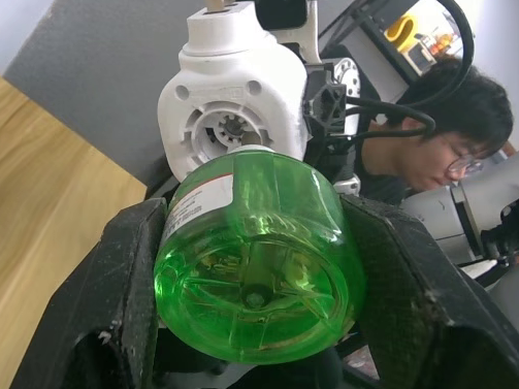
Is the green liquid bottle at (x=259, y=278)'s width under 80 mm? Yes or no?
yes
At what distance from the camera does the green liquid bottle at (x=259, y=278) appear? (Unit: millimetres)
about 80 mm
